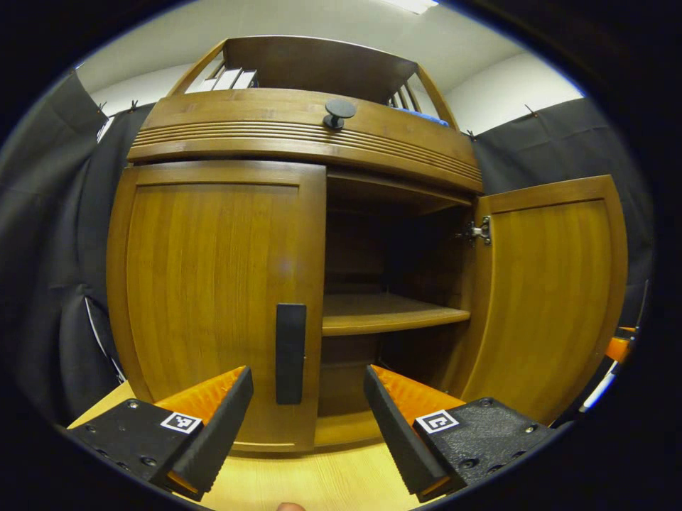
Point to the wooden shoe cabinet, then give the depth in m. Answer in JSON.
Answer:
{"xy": [298, 128], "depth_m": 0.250}

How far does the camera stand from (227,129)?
22.2cm

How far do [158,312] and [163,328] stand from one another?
24mm

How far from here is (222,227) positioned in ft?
0.751

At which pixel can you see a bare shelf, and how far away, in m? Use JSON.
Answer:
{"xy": [386, 316], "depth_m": 0.341}

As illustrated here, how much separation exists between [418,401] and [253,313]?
0.205 m

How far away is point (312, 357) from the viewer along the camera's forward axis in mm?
256

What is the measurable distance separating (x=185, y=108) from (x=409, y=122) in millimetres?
350

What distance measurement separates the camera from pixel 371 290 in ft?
2.180

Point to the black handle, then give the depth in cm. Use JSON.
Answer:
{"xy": [290, 353], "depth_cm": 21.8}

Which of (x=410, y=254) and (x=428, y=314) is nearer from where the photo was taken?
(x=428, y=314)

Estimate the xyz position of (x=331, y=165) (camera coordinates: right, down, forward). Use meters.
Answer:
(-0.009, -0.131, 0.271)

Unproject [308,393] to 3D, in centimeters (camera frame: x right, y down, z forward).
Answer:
(-3.7, 21.2, 25.3)

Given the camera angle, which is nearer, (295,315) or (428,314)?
(295,315)

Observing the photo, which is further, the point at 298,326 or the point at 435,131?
the point at 435,131

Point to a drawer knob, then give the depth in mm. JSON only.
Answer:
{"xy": [339, 111], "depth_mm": 229}

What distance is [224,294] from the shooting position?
0.228 metres

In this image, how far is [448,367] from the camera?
14.49 inches

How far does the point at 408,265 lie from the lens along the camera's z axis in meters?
0.562

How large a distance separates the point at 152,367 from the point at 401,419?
307 mm

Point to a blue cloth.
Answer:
[423, 115]

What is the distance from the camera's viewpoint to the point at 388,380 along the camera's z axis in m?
0.123
